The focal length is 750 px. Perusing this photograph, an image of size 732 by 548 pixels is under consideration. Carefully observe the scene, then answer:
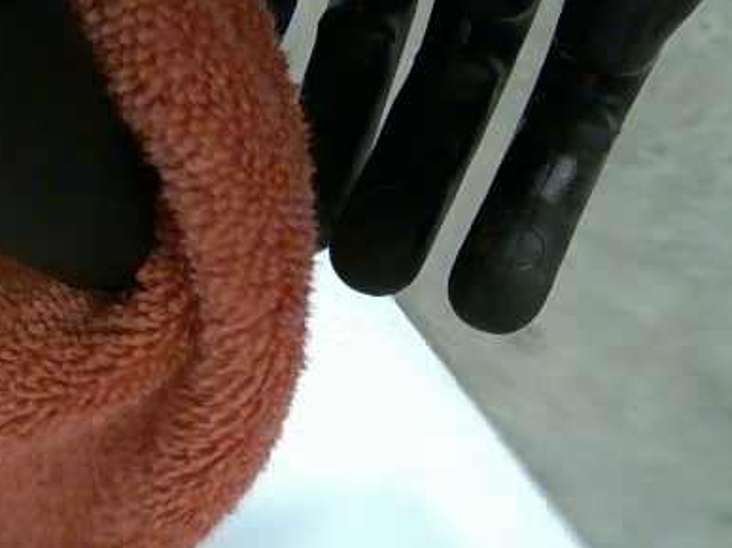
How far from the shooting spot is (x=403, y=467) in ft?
1.630

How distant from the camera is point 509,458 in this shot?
64.1 centimetres

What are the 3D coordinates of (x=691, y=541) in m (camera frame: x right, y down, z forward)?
(0.249, 0.207, 0.599)

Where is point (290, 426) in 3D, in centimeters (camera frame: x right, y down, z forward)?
(-4.5, 8.9, 43.2)

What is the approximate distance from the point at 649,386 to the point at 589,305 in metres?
0.077

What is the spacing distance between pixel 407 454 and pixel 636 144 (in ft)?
0.977

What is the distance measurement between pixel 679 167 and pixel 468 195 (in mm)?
163

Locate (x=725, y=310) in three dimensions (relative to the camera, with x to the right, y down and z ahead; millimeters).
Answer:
(261, 28, 582)

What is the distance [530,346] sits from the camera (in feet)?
2.120

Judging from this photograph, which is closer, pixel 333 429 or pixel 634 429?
pixel 333 429

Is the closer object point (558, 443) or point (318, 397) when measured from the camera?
point (318, 397)

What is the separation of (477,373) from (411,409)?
121mm

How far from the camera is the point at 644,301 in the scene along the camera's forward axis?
60.7 cm

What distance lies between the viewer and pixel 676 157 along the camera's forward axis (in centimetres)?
59.3

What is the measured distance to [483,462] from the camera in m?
0.595

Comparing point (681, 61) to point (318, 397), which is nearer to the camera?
point (318, 397)

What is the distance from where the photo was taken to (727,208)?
57.9cm

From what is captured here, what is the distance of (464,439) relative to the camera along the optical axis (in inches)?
23.67

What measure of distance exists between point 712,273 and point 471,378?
0.670ft

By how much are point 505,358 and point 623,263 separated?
0.121 m

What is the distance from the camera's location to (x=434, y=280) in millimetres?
679
